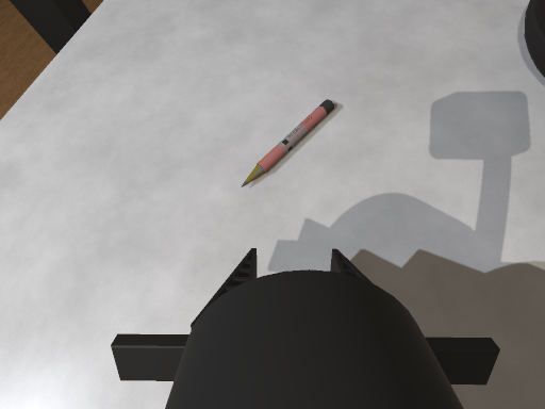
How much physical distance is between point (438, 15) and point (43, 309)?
43.2 centimetres

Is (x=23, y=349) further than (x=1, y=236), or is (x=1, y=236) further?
(x=1, y=236)

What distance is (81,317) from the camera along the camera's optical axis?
22.8cm

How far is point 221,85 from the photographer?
12.19 inches

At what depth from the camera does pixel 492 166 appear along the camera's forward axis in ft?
0.771

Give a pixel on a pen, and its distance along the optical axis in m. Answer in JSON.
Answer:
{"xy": [291, 141], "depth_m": 0.258}

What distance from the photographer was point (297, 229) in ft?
0.769

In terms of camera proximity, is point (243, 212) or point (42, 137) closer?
point (243, 212)

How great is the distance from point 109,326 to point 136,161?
139 mm

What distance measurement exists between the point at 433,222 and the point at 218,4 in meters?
0.335

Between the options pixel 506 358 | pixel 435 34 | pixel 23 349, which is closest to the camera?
pixel 506 358

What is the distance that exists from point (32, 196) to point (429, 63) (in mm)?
377

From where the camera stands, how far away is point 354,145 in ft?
0.850

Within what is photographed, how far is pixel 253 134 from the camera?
27.8 centimetres

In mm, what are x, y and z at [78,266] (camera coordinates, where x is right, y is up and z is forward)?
(-151, -49, 246)

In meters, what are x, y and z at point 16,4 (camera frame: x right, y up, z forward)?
(-1.039, 0.810, 1.280)

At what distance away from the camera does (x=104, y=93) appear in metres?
0.328

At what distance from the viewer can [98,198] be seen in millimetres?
271
